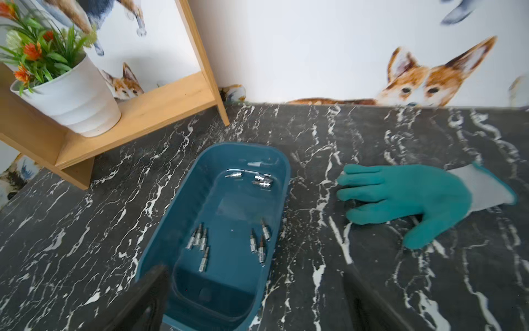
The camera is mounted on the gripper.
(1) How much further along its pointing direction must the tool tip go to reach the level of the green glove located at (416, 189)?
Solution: Roughly 17.3 cm ahead of the tips.
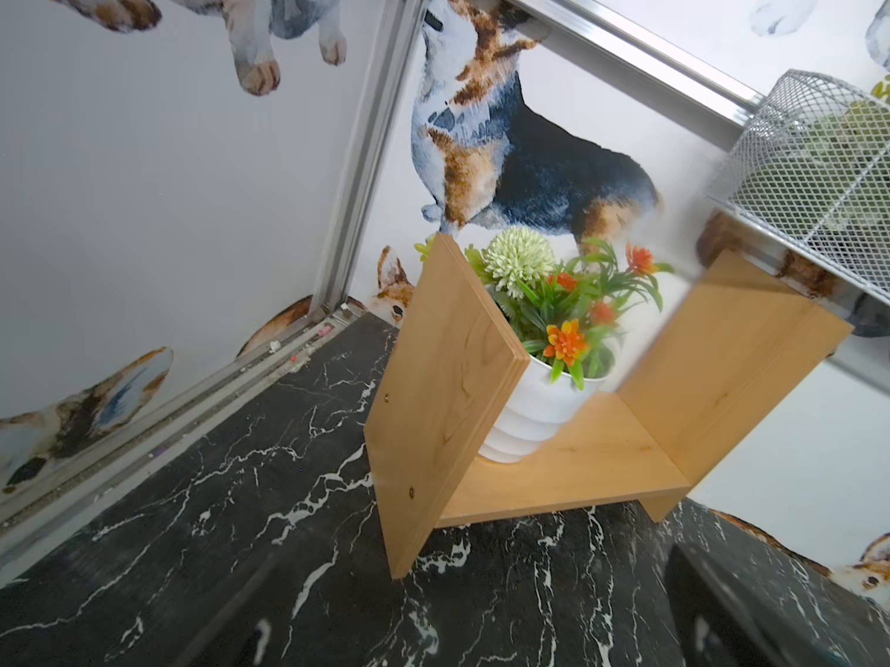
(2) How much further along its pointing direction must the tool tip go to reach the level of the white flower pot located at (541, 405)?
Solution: Roughly 18.6 cm ahead of the tips.
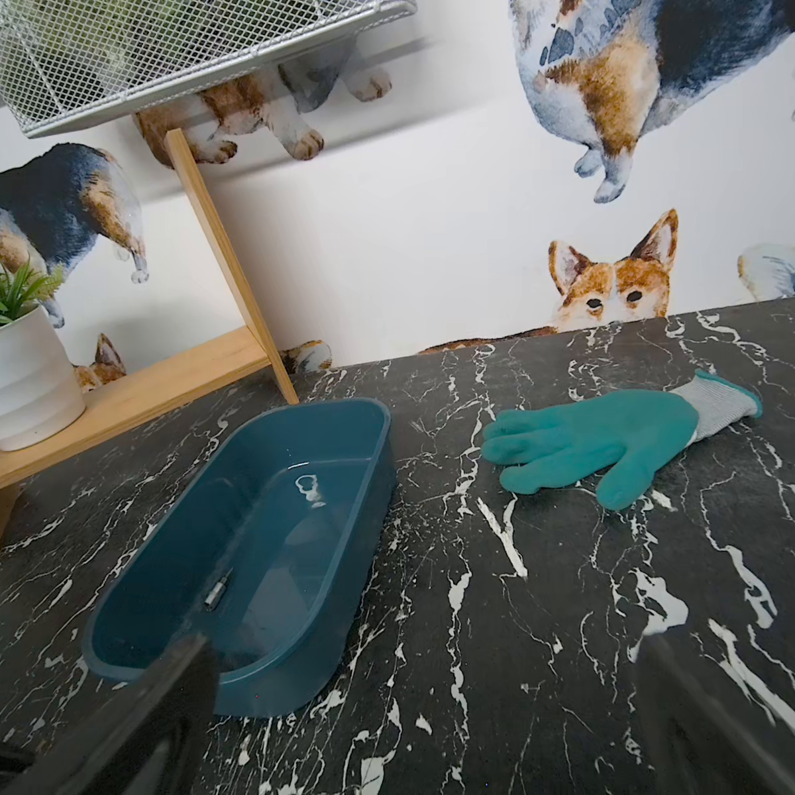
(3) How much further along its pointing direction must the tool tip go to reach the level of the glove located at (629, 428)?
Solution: Roughly 26.1 cm ahead of the tips.
